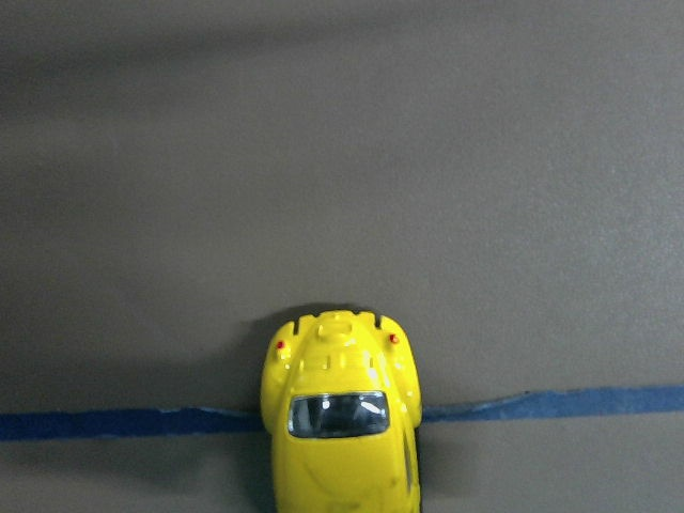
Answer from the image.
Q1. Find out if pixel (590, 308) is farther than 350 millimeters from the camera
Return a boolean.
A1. False

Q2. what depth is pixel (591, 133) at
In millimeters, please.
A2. 149

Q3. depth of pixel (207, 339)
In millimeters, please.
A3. 163

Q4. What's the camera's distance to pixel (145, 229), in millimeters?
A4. 157

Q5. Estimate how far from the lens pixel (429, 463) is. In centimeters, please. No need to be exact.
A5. 17

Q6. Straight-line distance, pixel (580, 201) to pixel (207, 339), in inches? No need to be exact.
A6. 5

